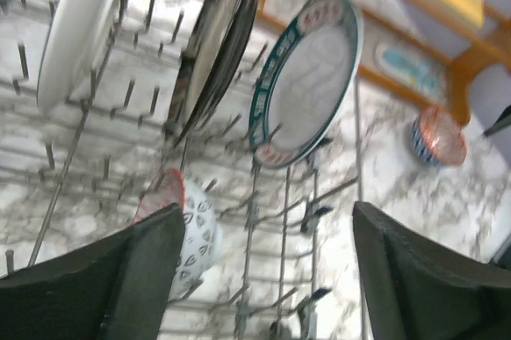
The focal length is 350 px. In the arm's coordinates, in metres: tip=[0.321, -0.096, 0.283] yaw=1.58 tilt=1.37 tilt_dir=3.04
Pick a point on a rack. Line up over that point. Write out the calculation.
Rack: at (67, 179)
Spot straight below the gripper: (189, 265)
Error right in the picture ≈ -0.110 m
Error up in the picture ≈ 0.101 m
Picture right, in the arm's axes = (cos(yaw), sin(yaw)) = (cos(1.58), sin(1.58)) = (-0.009, 1.000)
Picture up, in the arm's axes = (-sin(yaw), cos(yaw)) = (-1.000, -0.009)
Move = error right × picture right + error up × picture up = -0.110 × (-0.009, 1.000) + 0.101 × (-1.000, -0.009) = (-0.100, -0.111) m
New position = tip + move = (0.321, -0.096) + (-0.100, -0.111) = (0.221, -0.207) m
Length of the move = √((-0.100)² + (-0.111)²) = 0.149 m
Lined up to begin with (within 0.02 m)? 0.149 ≥ 0.02, so no
